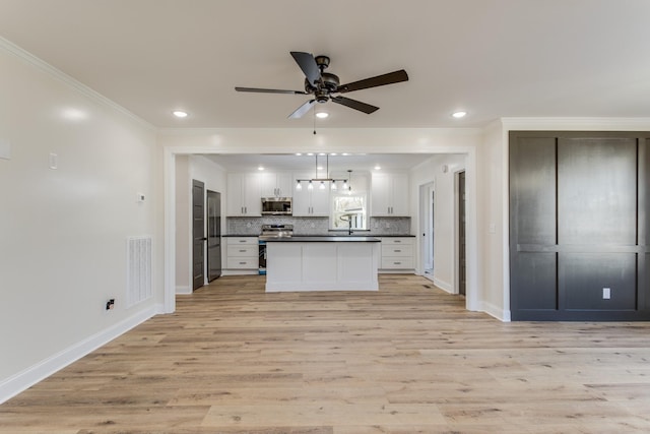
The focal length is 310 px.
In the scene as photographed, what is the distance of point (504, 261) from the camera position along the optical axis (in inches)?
147

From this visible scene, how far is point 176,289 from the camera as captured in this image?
5.20 metres

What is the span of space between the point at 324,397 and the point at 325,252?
128 inches

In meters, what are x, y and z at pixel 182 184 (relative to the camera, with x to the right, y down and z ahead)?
(-2.42, -0.55, 5.18)

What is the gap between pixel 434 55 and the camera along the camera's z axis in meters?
2.28

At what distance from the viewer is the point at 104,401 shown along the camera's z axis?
2.09m

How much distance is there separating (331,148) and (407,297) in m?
2.63

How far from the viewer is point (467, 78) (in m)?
2.66

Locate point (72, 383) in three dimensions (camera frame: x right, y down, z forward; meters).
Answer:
(-1.91, 1.26, 2.32)

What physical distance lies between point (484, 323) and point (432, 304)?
89 cm

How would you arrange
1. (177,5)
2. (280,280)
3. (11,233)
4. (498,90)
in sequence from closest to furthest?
1. (177,5)
2. (11,233)
3. (498,90)
4. (280,280)

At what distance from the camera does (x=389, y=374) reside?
2430 mm

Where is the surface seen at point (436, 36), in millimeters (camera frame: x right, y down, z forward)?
(739, -1201, 2033)

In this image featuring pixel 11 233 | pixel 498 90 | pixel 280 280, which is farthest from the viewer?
pixel 280 280

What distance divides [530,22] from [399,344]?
9.04ft

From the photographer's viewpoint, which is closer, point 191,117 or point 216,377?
point 216,377

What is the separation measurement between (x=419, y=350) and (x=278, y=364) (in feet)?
4.32

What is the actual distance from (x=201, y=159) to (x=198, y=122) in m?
2.07

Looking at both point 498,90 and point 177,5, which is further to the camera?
point 498,90

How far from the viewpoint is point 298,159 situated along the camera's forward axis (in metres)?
6.11

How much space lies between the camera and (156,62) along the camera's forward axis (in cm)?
236

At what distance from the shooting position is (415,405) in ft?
6.68

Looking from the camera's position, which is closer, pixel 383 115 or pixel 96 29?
pixel 96 29
